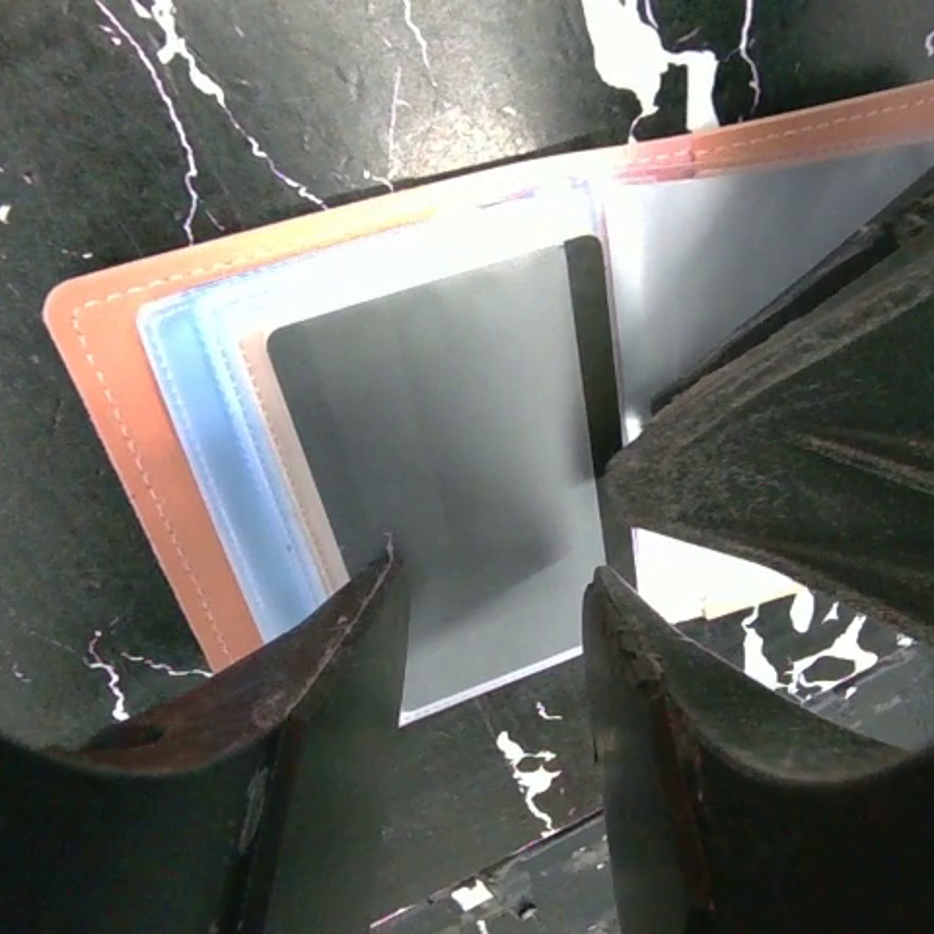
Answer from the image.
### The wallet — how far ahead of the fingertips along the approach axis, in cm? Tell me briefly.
Roughly 1.4 cm ahead of the tips.

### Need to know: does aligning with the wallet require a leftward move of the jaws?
Yes

